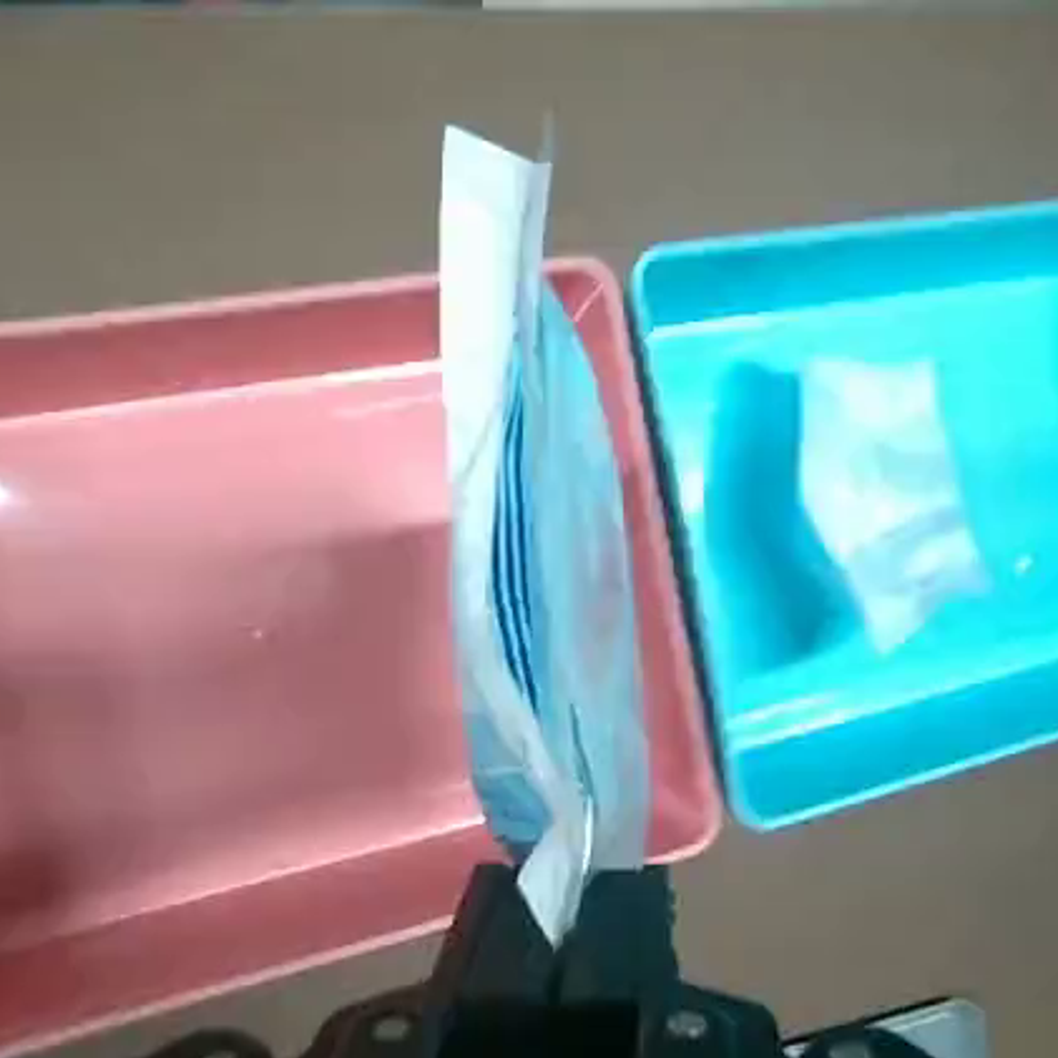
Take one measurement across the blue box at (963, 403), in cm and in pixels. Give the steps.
Real span: about 24.1 cm
Endpoints: (930, 216), (1025, 750)
Span in the image = sqrt((1025 - 930)^2 + (750 - 216)^2) = 542 px
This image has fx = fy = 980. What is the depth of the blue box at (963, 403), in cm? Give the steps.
Distance from the camera = focal length * real span / span in the image = 980 * 24.1 / 542 = 43.6 cm
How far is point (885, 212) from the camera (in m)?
0.523
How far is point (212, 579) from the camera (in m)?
0.425
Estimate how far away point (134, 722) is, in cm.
41.7
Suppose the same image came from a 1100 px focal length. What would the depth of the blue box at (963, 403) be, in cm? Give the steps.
Distance from the camera = focal length * real span / span in the image = 1100 * 24.1 / 542 = 48.9 cm
